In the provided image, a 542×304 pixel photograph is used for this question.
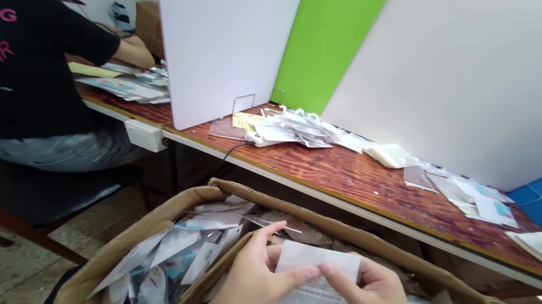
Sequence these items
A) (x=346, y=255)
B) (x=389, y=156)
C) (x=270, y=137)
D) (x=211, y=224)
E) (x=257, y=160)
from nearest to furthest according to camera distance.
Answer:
1. (x=346, y=255)
2. (x=211, y=224)
3. (x=257, y=160)
4. (x=270, y=137)
5. (x=389, y=156)

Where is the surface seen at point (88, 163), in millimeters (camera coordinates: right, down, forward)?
(-571, 51, 586)

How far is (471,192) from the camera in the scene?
0.563m

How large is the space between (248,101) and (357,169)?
51.3 cm

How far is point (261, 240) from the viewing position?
0.650 ft

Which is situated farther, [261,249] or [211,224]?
[211,224]

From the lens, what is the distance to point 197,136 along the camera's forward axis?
49.9 centimetres

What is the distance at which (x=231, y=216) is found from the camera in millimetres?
377

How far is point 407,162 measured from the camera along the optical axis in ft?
2.102

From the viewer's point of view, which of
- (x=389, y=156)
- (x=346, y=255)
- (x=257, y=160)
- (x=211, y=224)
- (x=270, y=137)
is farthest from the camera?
(x=389, y=156)

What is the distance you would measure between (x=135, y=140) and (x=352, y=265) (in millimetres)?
593

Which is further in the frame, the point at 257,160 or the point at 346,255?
the point at 257,160

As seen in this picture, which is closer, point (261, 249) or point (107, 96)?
point (261, 249)

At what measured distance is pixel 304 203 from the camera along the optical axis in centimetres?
126.0

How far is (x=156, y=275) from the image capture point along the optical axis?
300 millimetres

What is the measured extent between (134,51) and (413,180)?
41.09 inches

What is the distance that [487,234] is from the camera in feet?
1.358

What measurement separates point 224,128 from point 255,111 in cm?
27.9

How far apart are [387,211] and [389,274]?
0.918 ft

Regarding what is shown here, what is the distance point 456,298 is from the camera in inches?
11.85

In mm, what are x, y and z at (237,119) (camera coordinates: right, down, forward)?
(-114, -141, 666)

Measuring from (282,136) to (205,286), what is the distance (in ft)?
1.495

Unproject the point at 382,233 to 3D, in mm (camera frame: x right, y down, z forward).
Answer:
(803, 776, 1205)
